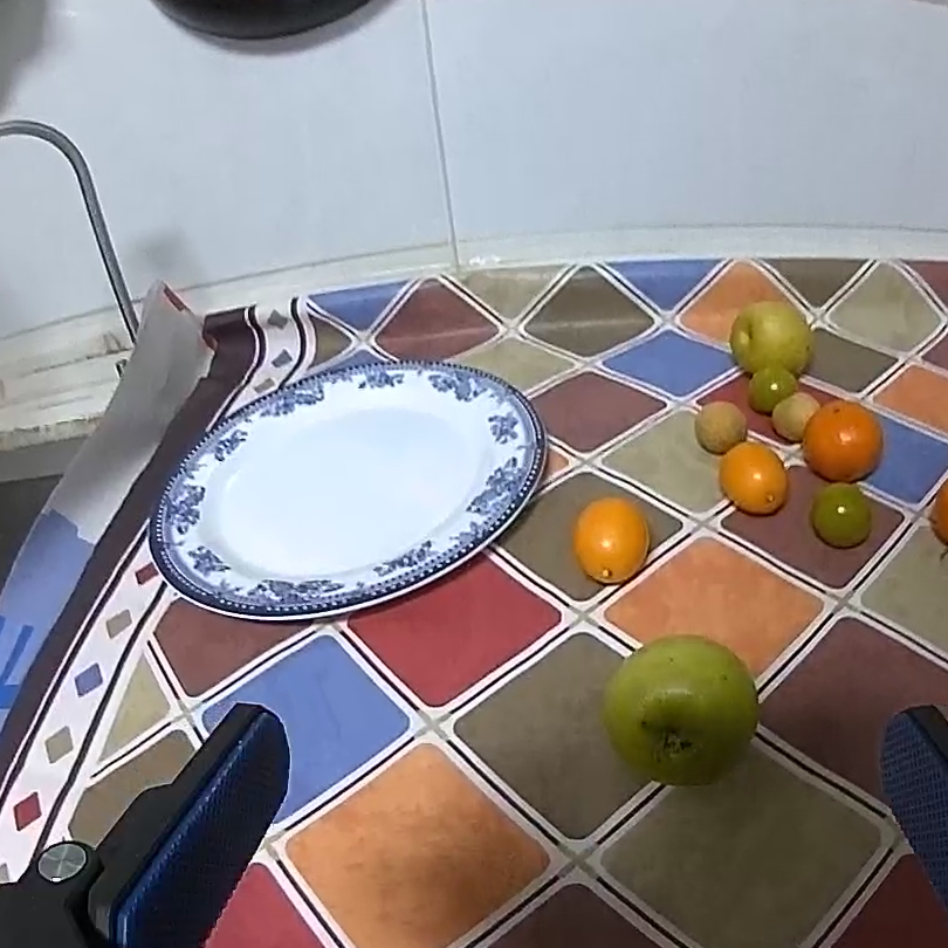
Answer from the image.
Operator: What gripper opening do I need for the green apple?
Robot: 4.9cm
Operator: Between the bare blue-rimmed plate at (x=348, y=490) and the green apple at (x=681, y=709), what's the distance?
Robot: 23.2cm
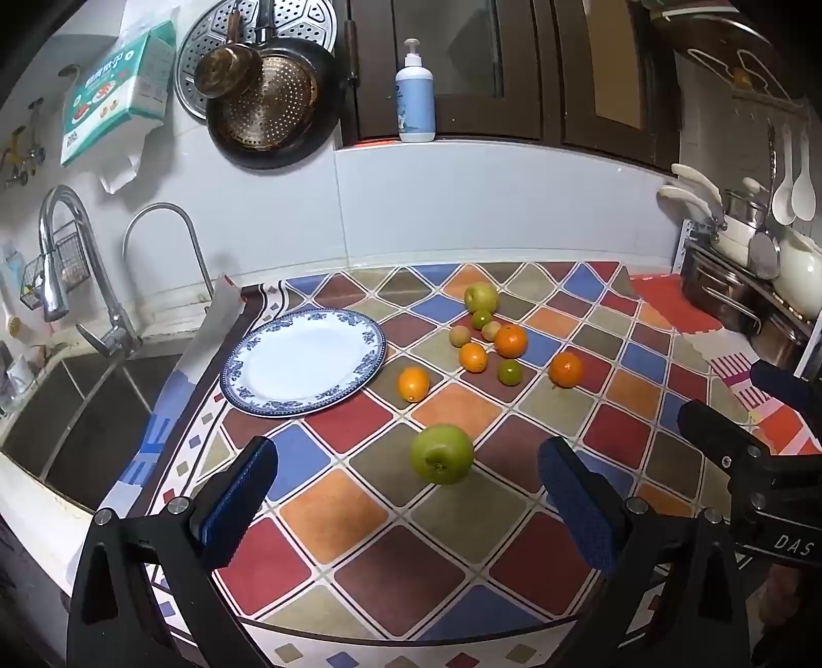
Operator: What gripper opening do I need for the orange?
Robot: 3.4cm
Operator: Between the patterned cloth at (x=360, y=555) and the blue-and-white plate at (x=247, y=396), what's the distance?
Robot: 22.2cm
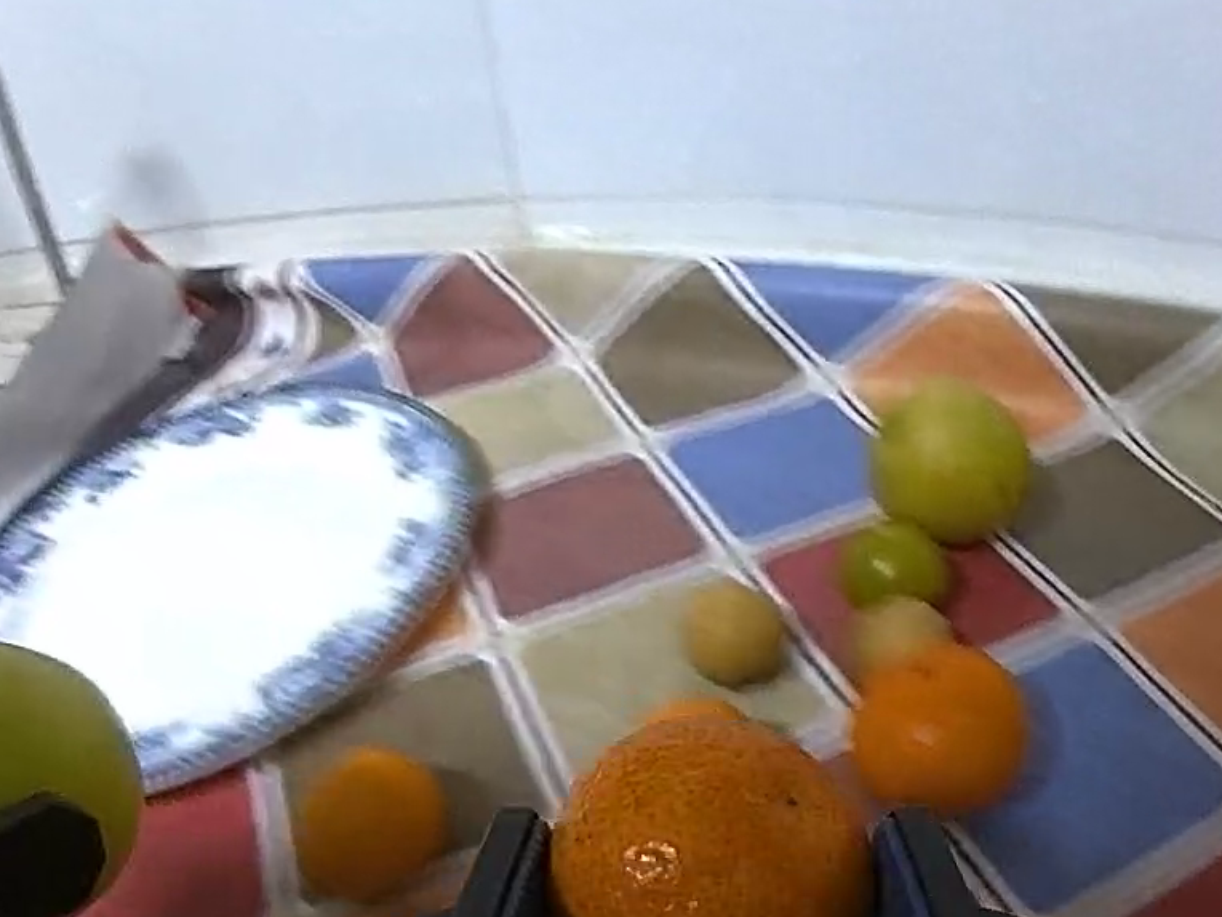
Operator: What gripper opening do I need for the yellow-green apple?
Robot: 4.9cm
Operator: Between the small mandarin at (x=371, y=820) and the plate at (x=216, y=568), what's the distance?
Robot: 16.3cm
